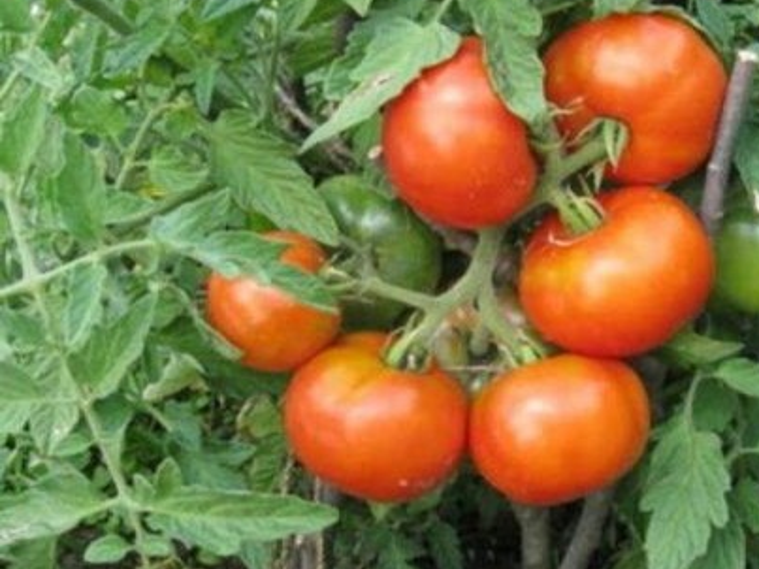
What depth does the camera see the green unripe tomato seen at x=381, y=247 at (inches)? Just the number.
43.2
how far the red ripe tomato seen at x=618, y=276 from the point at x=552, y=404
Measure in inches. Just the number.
2.1
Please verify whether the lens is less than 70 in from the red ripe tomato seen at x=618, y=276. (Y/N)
Y
